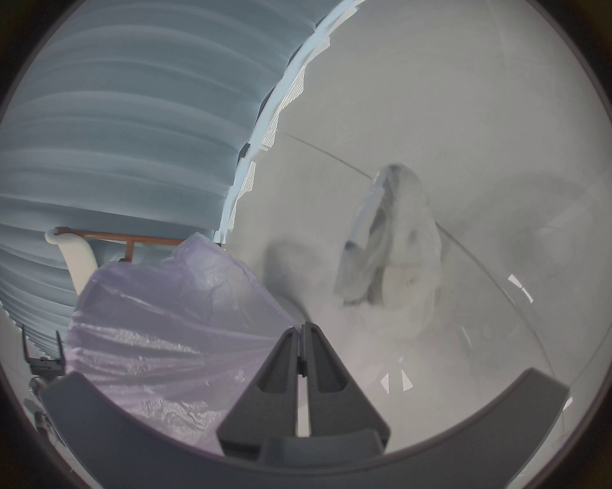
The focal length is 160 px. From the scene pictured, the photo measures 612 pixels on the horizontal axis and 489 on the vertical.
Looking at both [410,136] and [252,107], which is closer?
[410,136]

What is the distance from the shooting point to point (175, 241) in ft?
1.82

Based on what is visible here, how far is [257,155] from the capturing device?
0.43 m

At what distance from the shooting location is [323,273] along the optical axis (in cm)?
19.8

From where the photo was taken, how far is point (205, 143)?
44.6 cm

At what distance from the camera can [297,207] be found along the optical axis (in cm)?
25.4

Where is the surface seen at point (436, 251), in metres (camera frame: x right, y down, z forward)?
(0.074, 0.004, 0.078)

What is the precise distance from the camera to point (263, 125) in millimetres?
426

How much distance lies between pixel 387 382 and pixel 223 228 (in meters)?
0.69

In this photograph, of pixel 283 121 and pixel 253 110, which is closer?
pixel 283 121

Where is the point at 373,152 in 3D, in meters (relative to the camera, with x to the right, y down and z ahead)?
(0.074, -0.100, 0.157)

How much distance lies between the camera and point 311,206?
0.23m

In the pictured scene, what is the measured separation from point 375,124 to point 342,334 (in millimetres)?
239

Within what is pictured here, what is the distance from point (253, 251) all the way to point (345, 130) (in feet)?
0.97

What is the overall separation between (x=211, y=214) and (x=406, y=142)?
66.4 cm

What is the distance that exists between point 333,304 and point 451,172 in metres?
0.17

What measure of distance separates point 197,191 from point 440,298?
0.73 meters

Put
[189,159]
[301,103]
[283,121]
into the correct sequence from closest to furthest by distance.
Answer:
[301,103] < [283,121] < [189,159]

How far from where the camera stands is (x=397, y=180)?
0.06 meters

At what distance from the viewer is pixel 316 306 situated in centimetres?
20.1

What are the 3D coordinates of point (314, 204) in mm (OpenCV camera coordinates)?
(13, -55, 224)

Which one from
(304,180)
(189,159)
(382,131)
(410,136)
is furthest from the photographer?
(189,159)

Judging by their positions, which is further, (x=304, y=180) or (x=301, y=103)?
(x=301, y=103)
